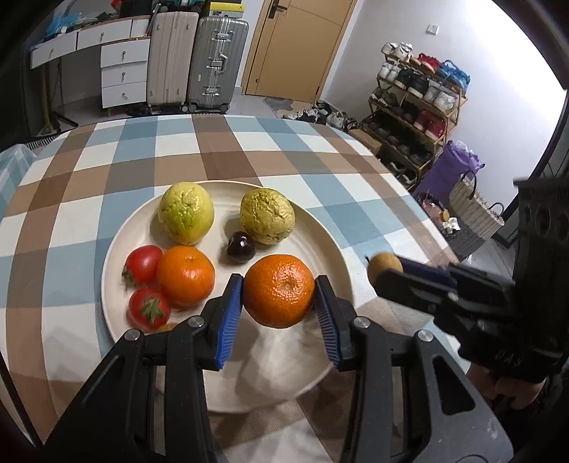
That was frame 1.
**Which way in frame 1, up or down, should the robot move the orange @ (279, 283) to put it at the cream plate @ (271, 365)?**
down

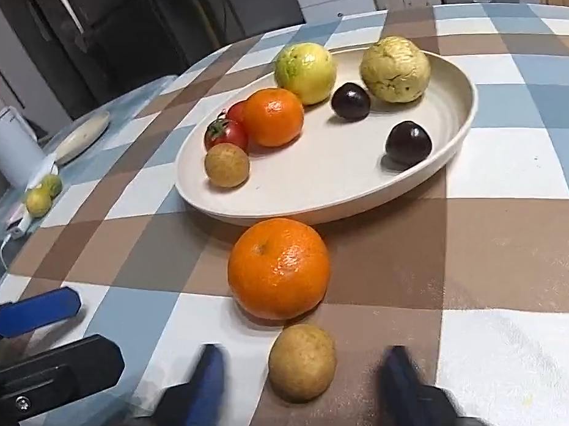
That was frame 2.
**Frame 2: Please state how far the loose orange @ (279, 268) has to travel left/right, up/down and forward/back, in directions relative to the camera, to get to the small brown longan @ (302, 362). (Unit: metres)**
right by 0.008m, down by 0.031m, back by 0.018m

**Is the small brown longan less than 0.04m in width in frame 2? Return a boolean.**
true

